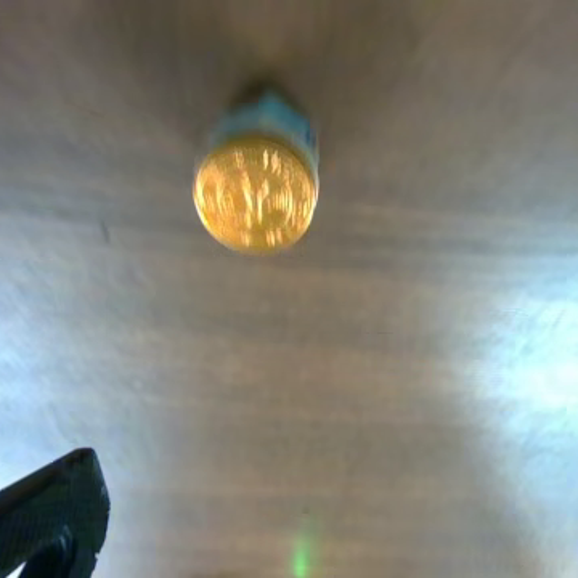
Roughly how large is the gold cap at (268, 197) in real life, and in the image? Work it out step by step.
Real size ~ 3.8 cm
Endpoints: (197, 180), (314, 209)
Size in the image = sqrt((314 - 197)**2 + (209 - 180)**2) = 121 px
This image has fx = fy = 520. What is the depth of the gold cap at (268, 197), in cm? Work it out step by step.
Distance = focal length * real size / size in the image = 520 * 3.8 / 121 = 16.3 cm
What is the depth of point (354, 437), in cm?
30.7
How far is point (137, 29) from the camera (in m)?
0.187
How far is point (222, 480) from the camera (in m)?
0.320
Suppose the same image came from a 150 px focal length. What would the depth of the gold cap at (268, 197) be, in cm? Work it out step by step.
Distance = focal length * real size / size in the image = 150 * 3.8 / 121 = 4.7 cm
